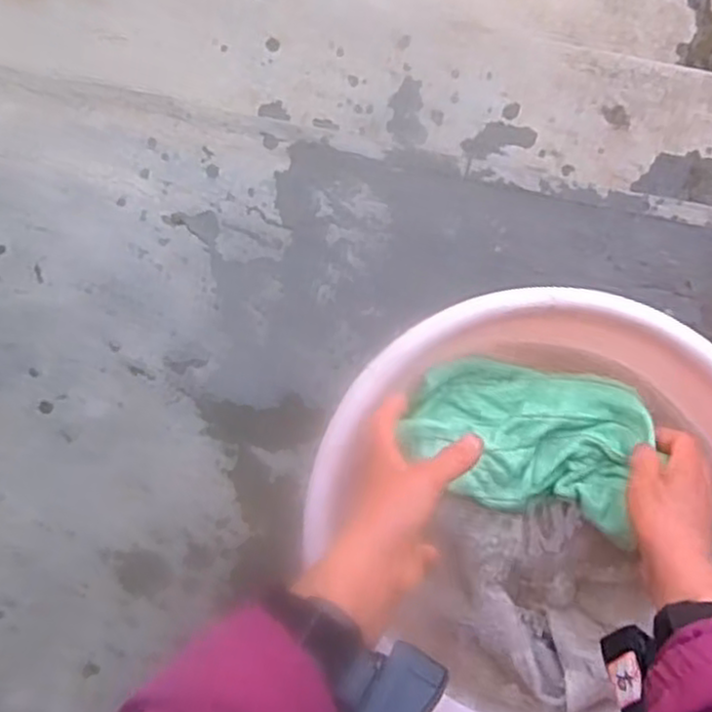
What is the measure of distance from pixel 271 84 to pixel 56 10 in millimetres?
291

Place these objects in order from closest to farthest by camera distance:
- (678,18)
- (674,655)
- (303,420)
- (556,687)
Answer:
(674,655), (556,687), (303,420), (678,18)

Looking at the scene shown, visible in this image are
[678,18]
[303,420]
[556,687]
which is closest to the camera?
[556,687]

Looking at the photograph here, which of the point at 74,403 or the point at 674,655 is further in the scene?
the point at 74,403

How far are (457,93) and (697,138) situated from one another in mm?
293

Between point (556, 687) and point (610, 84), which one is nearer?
point (556, 687)

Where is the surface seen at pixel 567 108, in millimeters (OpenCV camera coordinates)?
(253, -296, 886)

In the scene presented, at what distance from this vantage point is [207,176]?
67.2cm

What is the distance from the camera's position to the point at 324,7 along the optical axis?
36.37 inches

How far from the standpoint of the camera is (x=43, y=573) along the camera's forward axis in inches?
24.29

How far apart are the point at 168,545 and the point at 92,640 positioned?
0.318ft

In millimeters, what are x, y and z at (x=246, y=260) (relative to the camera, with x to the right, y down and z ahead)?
(-97, -84, 657)

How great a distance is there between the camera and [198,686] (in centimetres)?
33.4

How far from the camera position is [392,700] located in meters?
0.370

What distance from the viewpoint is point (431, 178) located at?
0.665 metres

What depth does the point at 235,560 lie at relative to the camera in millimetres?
614

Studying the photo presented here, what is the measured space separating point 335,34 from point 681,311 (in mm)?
551

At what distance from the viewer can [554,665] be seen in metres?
0.549

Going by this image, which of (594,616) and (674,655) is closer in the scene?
(674,655)

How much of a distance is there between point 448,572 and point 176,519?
9.03 inches

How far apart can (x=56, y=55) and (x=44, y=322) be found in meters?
0.427

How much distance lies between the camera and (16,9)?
92.4 cm

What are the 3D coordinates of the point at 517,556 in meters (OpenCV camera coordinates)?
(0.124, 0.154, 0.569)
